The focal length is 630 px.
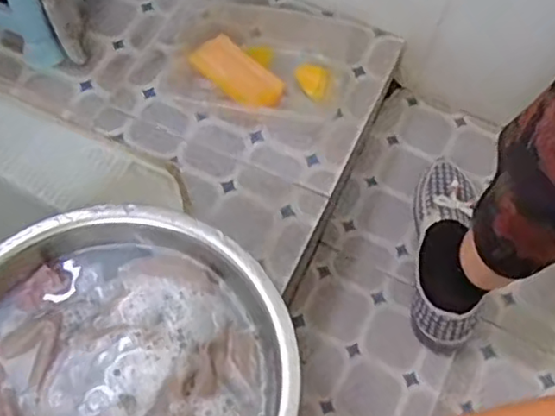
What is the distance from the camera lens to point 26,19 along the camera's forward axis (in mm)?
758

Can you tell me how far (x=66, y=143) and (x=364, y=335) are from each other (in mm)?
430

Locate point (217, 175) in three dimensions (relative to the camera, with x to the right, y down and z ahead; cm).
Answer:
(-7.0, -3.8, 74.8)

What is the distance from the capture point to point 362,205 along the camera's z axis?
848 millimetres

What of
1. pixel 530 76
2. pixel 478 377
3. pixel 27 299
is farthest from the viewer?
pixel 530 76

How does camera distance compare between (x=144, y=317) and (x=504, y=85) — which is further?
(x=504, y=85)

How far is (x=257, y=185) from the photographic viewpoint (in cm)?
74.4

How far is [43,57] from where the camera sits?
0.806m

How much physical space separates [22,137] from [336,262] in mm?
417

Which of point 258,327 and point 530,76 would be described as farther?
point 530,76

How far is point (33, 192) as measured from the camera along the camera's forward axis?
74.5 cm

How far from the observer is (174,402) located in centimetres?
54.9

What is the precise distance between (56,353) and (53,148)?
28.3 centimetres

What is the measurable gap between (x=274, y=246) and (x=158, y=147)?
0.192 meters

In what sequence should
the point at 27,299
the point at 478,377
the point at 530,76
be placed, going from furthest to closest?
the point at 530,76 → the point at 478,377 → the point at 27,299

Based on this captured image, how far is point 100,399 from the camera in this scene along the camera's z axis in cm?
56.7

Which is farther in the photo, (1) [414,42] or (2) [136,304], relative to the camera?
(1) [414,42]

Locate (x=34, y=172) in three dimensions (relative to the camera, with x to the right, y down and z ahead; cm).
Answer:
(-28.7, -4.2, 75.5)

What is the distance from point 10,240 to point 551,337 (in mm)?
627

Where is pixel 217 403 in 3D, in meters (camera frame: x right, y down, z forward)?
(-0.053, 0.175, 0.568)

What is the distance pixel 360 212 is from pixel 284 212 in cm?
15.4

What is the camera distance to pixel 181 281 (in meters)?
0.620

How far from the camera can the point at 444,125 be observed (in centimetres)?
91.4
